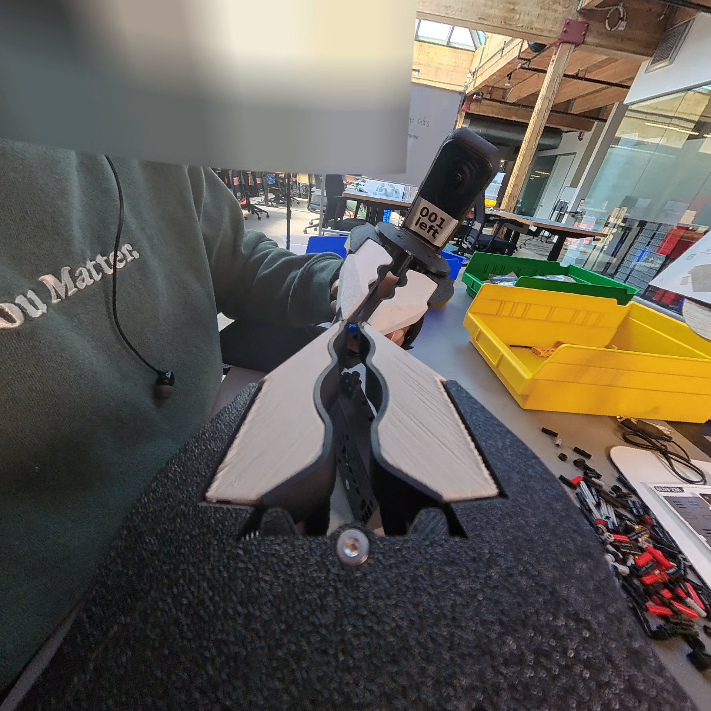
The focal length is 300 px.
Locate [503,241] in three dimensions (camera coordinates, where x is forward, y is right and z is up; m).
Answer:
(3.459, 1.716, 1.325)

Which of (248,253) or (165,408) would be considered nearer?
(165,408)

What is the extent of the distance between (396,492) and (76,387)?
0.19 metres

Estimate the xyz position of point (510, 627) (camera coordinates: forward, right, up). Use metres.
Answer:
(0.043, 0.022, -0.039)

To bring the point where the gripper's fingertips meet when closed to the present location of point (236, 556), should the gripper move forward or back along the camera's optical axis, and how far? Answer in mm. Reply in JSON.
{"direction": "back", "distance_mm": 102}

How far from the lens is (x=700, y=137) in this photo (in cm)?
375.5

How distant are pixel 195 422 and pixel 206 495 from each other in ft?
0.76

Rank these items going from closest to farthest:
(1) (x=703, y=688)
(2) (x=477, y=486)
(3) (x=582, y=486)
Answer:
(2) (x=477, y=486), (1) (x=703, y=688), (3) (x=582, y=486)

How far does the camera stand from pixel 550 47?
438.7 centimetres

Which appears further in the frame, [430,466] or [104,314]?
[104,314]

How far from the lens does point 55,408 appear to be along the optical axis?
6.18 inches

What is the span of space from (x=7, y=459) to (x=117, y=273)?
0.414 ft

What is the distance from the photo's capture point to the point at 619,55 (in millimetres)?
3995

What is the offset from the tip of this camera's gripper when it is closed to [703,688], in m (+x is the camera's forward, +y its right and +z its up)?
(0.020, 0.201, -0.206)

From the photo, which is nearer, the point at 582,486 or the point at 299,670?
the point at 299,670

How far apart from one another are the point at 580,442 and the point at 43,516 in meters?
0.46

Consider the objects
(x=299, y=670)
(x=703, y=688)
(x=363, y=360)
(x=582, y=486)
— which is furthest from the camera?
(x=582, y=486)

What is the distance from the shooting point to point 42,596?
14.8 centimetres

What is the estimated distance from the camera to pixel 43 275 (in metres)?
0.16

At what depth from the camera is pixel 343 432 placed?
0.786ft

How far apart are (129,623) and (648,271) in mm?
6007

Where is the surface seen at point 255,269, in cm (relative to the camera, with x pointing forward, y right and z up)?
(38.9, -13.0, 11.2)

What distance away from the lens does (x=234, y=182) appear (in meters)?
3.68

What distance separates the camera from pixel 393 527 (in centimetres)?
21.7

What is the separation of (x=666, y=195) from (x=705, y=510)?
5925 millimetres

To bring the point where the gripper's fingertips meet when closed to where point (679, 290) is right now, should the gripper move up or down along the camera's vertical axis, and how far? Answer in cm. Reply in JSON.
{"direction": "up", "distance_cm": 5.0}

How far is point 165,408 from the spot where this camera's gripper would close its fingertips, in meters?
0.18
